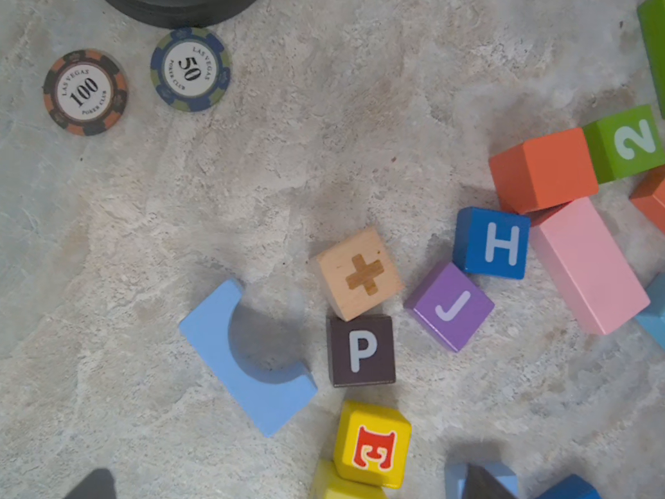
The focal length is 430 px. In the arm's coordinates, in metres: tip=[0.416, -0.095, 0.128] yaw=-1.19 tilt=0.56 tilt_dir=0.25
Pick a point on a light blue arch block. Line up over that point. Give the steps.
Light blue arch block: at (274, 395)
Where the gripper would land: (275, 384)
Error right in the picture ≈ -0.001 m
Error up in the picture ≈ -0.004 m
Picture right, in the arm's axes = (cos(yaw), sin(yaw)) = (cos(-1.19), sin(-1.19)) = (0.372, -0.928)
Picture up, in the arm's axes = (-sin(yaw), cos(yaw)) = (0.928, 0.372)
Move = error right * picture right + error up * picture up = -0.001 * (0.372, -0.928) + (-0.004) * (0.928, 0.372) = (-0.004, -0.001) m
Target = tip + move = (0.416, -0.095) + (-0.004, -0.001) = (0.412, -0.096) m
Distance to move = sqrt((-0.004)^2 + (-0.001)^2) = 0.004 m
Lined up before moving (within 0.02 m)? 0.004 < 0.02, so yes
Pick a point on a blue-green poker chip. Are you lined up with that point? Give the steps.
Blue-green poker chip: at (192, 65)
Where the gripper would land: (275, 384)
Error right in the picture ≈ -0.041 m
Error up in the picture ≈ 0.140 m
Picture right, in the arm's axes = (cos(yaw), sin(yaw)) = (cos(-1.19), sin(-1.19)) = (0.372, -0.928)
Picture up, in the arm's axes = (-sin(yaw), cos(yaw)) = (0.928, 0.372)
Move = error right * picture right + error up * picture up = -0.041 * (0.372, -0.928) + 0.140 * (0.928, 0.372) = (0.115, 0.090) m
Target = tip + move = (0.416, -0.095) + (0.115, 0.090) = (0.531, -0.005) m
Distance to move = sqrt(0.115^2 + 0.090^2) = 0.146 m
Lined up (within 0.02 m)? 0.146 >= 0.02, so no
